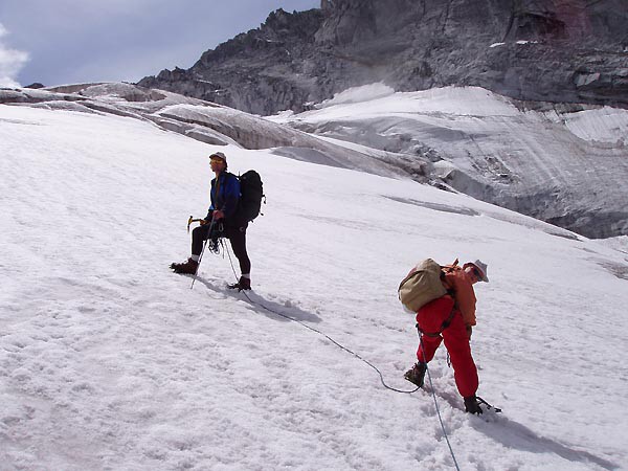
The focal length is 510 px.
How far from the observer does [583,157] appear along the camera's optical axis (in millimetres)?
44594

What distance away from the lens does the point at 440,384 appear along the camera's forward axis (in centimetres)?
467

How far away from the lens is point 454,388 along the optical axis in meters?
4.62

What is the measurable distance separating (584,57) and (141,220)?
2872 inches

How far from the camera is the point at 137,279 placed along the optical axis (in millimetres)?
5426

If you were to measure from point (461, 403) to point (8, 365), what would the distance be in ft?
11.2

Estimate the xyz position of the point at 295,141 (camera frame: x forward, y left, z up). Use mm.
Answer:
(34875, 1263, 6460)

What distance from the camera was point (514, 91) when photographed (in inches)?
2511

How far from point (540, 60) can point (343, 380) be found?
7331cm

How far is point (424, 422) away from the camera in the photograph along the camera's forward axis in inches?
152

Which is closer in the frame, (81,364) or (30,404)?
(30,404)

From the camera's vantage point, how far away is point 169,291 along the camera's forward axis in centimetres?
531

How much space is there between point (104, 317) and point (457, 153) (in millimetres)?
43529

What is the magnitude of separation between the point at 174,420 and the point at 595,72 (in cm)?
7405

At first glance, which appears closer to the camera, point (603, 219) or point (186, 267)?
point (186, 267)

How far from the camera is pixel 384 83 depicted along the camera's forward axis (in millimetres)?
77938

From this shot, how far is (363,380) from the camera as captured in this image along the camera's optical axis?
4312 millimetres

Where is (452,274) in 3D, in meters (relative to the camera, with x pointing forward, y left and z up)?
(4.30, -1.18, -0.33)

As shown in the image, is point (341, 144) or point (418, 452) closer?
point (418, 452)

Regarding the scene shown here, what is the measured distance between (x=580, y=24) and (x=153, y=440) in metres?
84.2

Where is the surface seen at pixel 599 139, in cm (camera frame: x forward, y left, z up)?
(4978, -2808, 943)

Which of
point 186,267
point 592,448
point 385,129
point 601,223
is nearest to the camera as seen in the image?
point 592,448

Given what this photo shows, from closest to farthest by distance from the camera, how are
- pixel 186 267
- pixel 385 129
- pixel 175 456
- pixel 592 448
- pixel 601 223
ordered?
pixel 175 456 < pixel 592 448 < pixel 186 267 < pixel 601 223 < pixel 385 129
